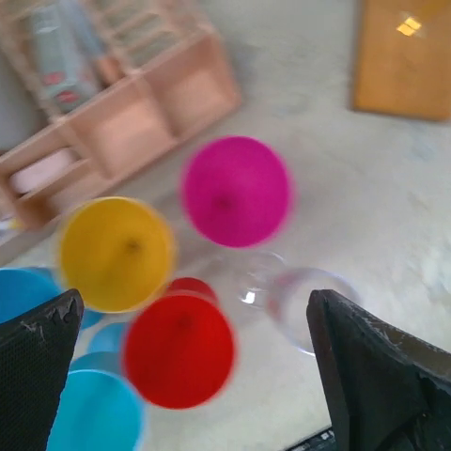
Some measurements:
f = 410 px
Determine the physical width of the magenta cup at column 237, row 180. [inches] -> about 3.2 inches
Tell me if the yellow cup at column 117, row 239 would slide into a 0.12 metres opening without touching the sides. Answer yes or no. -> yes
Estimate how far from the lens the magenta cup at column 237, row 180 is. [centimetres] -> about 31.7 centimetres
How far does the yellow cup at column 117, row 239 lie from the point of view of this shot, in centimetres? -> about 33.0 centimetres
